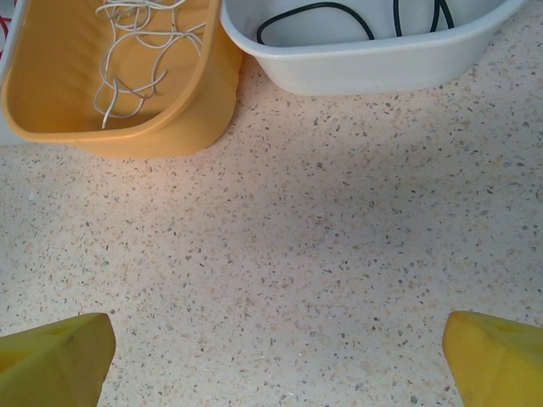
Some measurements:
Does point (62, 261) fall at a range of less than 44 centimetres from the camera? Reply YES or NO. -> YES.
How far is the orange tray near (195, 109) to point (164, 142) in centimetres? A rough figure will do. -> 3
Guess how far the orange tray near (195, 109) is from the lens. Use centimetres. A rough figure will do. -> 19
